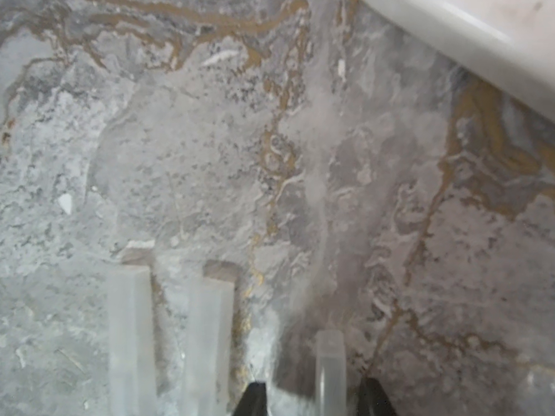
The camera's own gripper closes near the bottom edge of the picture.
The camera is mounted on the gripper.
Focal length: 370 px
- fingertip distance (the cap at [330, 410]): 1.1 cm
